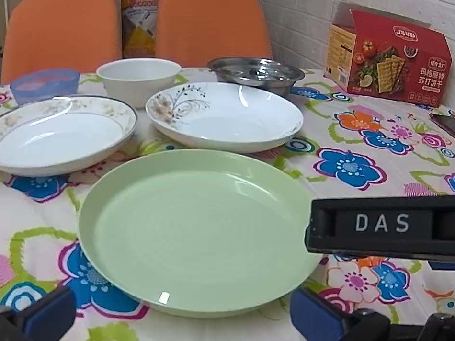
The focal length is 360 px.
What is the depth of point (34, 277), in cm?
22.5
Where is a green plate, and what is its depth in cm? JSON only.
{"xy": [197, 232], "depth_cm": 27.0}
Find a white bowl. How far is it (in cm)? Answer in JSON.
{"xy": [59, 135], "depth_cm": 38.8}
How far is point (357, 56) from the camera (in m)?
0.536
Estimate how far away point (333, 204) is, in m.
0.124
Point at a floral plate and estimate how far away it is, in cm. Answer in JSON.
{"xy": [208, 115], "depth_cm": 44.5}
